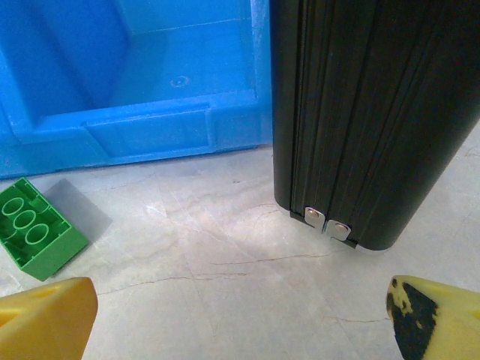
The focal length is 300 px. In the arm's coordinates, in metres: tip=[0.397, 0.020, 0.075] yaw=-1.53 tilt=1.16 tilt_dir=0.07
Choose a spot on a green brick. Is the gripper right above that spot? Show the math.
Green brick: pixel (34, 228)
Spot straight below the gripper: (252, 337)
Offset right in the picture: about -0.121 m
Offset up in the picture: about 0.054 m
Picture right, in the arm's axes = (cos(yaw), sin(yaw)) = (cos(-1.53), sin(-1.53)) = (0.041, -0.999)
Picture up, in the arm's axes = (-sin(yaw), cos(yaw)) = (0.999, 0.041)
Move = offset right * picture right + offset up * picture up = -0.121 * (0.041, -0.999) + 0.054 * (0.999, 0.041) = (0.049, 0.123) m
Goal = tip + move = (0.397, 0.020) + (0.049, 0.123) = (0.446, 0.143) m
Distance to move = sqrt(0.049^2 + 0.123^2) = 0.132 m
Lined up (within 0.02 m)? 0.132 >= 0.02, so no
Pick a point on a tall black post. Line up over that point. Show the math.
Tall black post: pixel (375, 112)
Spot straight below the gripper: (252, 337)
Offset right in the picture: about 0.044 m
Offset up in the picture: about 0.038 m
Picture right, in the arm's axes = (cos(yaw), sin(yaw)) = (cos(-1.53), sin(-1.53)) = (0.041, -0.999)
Picture up, in the arm's axes = (-sin(yaw), cos(yaw)) = (0.999, 0.041)
Move = offset right * picture right + offset up * picture up = 0.044 * (0.041, -0.999) + 0.038 * (0.999, 0.041) = (0.040, -0.042) m
Goal = tip + move = (0.397, 0.020) + (0.040, -0.042) = (0.437, -0.022) m
Distance to move = sqrt(0.040^2 + (-0.042)^2) = 0.058 m
Lined up to begin with (within 0.02 m)? 0.058 >= 0.02, so no
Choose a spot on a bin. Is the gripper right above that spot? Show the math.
Bin: pixel (151, 91)
Spot straight below the gripper: (252, 337)
Offset right in the picture: about -0.086 m
Offset up in the picture: about 0.208 m
Picture right, in the arm's axes = (cos(yaw), sin(yaw)) = (cos(-1.53), sin(-1.53)) = (0.041, -0.999)
Picture up, in the arm's axes = (-sin(yaw), cos(yaw)) = (0.999, 0.041)
Move = offset right * picture right + offset up * picture up = -0.086 * (0.041, -0.999) + 0.208 * (0.999, 0.041) = (0.204, 0.094) m
Goal = tip + move = (0.397, 0.020) + (0.204, 0.094) = (0.601, 0.114) m
Distance to move = sqrt(0.204^2 + 0.094^2) = 0.225 m
Lined up (within 0.02 m)? 0.225 >= 0.02, so no
